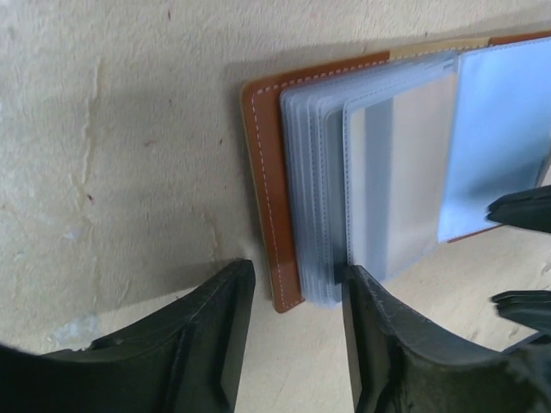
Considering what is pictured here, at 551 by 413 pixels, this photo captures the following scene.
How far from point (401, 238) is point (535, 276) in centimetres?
20.9

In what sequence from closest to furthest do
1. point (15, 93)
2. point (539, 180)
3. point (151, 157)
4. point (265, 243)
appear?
1. point (15, 93)
2. point (151, 157)
3. point (265, 243)
4. point (539, 180)

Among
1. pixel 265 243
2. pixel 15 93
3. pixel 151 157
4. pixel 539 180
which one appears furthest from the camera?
pixel 539 180

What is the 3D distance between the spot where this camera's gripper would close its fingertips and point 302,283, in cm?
1.4

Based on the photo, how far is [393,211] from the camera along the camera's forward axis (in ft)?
0.470

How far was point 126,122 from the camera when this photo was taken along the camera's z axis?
11.1 centimetres

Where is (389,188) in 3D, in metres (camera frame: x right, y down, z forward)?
(0.043, -0.007, 0.136)

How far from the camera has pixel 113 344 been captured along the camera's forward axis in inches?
2.89

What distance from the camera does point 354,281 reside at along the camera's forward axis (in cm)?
11.8

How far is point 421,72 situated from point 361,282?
0.242 ft

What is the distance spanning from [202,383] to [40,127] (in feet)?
0.256

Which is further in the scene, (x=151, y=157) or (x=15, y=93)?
(x=151, y=157)

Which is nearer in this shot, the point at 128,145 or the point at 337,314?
the point at 128,145

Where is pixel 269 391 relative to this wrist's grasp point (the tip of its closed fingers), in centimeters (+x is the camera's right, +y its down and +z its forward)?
(-1.2, 7.9, 6.0)

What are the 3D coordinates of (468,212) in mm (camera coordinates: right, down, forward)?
(93, 3, 169)

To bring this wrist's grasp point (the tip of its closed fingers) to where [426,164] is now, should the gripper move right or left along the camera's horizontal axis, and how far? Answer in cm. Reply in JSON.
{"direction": "right", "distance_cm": 5.1}

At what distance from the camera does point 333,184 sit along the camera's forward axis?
125 millimetres

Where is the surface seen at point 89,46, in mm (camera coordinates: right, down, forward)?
(-47, -41, 99)

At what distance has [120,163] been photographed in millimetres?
116

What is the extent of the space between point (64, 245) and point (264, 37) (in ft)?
0.294

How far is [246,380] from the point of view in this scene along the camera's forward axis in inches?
7.64

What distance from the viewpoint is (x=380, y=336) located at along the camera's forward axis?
2.96 inches

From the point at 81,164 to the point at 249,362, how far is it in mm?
125

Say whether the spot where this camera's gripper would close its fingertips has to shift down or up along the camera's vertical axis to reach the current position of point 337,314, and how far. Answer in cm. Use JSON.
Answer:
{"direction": "down", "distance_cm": 3.3}

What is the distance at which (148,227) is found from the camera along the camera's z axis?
13.0 cm

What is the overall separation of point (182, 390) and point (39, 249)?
0.250ft

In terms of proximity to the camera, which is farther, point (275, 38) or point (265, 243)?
point (265, 243)
